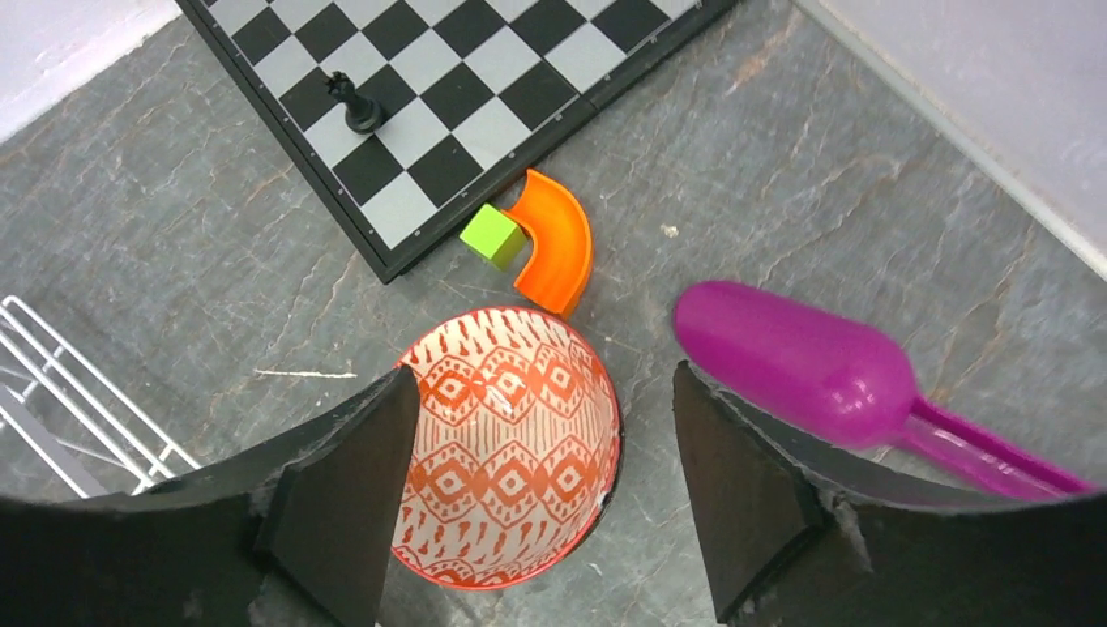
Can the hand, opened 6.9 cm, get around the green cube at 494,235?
Yes
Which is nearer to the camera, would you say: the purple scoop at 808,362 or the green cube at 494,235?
The purple scoop
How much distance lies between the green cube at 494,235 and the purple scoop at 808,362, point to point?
Approximately 17.2 cm
